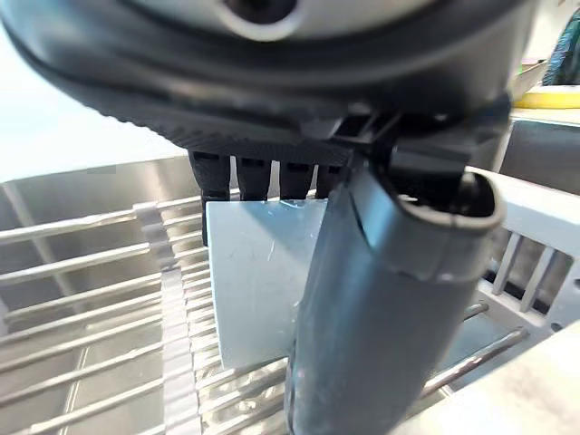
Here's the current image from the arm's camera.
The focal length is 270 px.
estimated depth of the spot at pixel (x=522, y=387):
9.2 cm
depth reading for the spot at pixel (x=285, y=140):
6.4 cm
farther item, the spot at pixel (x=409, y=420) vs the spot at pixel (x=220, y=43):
the spot at pixel (x=409, y=420)
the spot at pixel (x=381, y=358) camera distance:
6.0 cm
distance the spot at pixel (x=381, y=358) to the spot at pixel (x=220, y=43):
6.8 cm
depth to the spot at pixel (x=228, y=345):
11.2 cm
